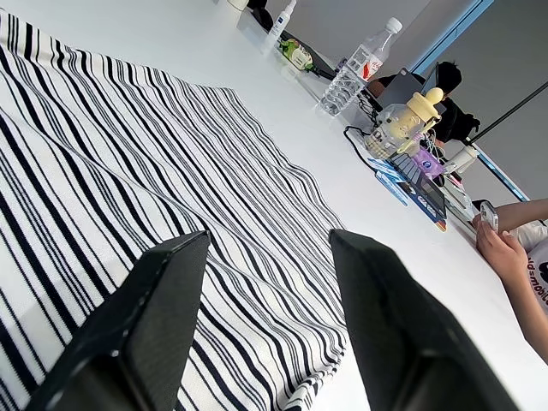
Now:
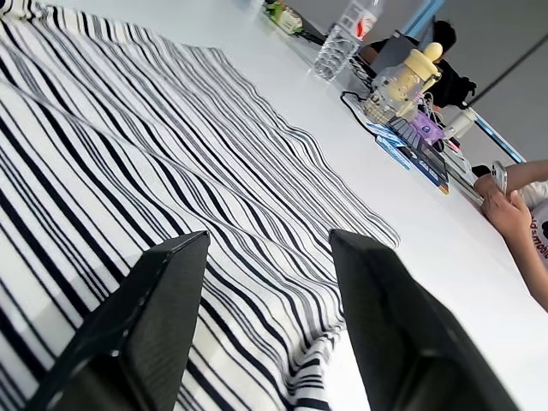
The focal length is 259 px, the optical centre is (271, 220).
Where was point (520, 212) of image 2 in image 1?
[515, 253]
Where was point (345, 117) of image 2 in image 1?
[347, 152]
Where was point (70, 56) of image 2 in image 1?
[93, 98]
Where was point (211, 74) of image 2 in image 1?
[222, 113]
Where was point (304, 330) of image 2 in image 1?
[289, 375]
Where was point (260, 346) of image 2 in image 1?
[246, 390]
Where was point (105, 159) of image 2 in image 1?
[116, 201]
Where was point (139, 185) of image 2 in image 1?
[145, 228]
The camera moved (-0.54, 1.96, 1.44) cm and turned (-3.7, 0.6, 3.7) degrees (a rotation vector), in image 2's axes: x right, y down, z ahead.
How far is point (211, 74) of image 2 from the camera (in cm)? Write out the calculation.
Match in image 1: (222, 113)
Lens distortion: small
Without the rotation = (222, 113) rotated by (3.7, -0.6, -3.7) degrees = (210, 96)
Disparity in y = 96 - 74 = 22 px
Pixels from centre = 96 - 220 = -124 px
Depth = (focal length · move down - pixels from centre · move ahead) / disparity = (259 · 1.96 - (-124) · 1.44) / 22 = (507.64 - (-178.56)) / 22 = 686.2 / 22 = 31.2 cm
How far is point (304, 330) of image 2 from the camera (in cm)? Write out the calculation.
Match in image 1: (289, 375)
Lens distortion: small
Without the rotation = (289, 375) rotated by (3.7, -0.6, -3.7) degrees = (295, 352)
Disparity in y = 352 - 330 = 22 px
Pixels from centre = 352 - 220 = 132 px
Depth = (focal length · move down - pixels from centre · move ahead) / disparity = (259 · 1.96 - 132 · 1.44) / 22 = (507.64 - 190.08) / 22 = 317.56 / 22 = 14.4 cm
